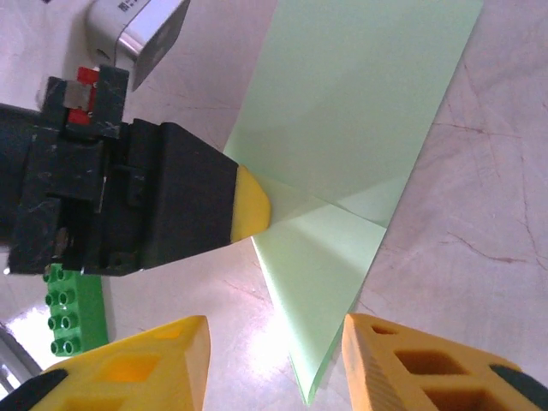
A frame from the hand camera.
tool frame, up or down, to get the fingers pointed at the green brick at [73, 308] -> Down
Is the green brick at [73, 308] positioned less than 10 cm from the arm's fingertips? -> No
